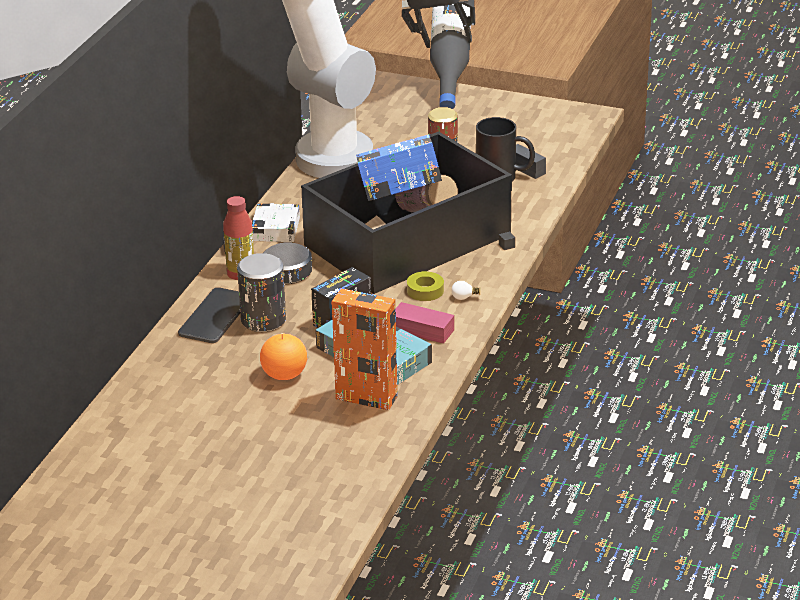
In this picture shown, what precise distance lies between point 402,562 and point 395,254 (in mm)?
715

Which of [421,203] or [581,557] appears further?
[581,557]

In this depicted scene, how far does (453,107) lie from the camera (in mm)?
3872

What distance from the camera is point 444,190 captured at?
3.522 m

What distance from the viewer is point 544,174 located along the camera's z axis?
3.744 meters

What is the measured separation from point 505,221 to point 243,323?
0.515 m

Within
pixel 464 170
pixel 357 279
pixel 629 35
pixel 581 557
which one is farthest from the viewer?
pixel 629 35

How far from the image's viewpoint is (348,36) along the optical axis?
449.4 centimetres

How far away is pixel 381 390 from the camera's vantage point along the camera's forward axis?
3.130 metres

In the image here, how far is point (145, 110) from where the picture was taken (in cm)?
353.7

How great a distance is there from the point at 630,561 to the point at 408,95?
0.997 metres

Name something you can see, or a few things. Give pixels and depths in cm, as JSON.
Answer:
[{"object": "bulb", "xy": [464, 290], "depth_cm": 338.2}, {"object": "box", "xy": [365, 348], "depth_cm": 309.7}]

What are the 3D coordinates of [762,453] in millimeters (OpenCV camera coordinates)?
(726, 307, 4105)

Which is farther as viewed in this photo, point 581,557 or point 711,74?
point 711,74

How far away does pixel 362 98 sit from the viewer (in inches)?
145.53

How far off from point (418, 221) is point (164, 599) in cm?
89.2

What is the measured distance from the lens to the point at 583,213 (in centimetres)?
467.0

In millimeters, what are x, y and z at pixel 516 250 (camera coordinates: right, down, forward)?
(200, -85, 3528)
